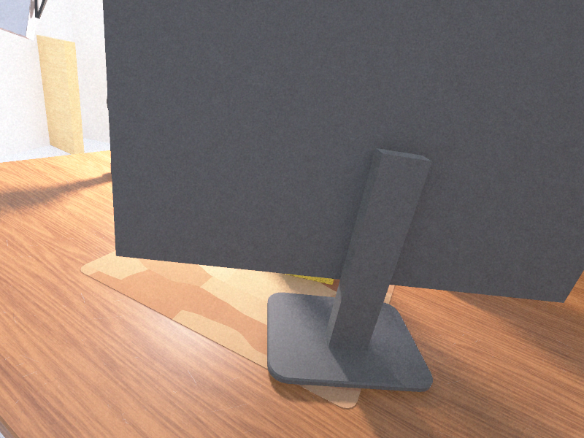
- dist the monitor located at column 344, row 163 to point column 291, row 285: 29 cm.
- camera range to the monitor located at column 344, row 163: 38 cm.
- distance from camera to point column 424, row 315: 58 cm.
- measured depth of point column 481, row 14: 33 cm.
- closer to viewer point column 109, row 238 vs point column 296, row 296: Point column 296, row 296.
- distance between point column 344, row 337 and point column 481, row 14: 39 cm.
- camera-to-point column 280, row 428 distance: 36 cm.
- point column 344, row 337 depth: 45 cm.
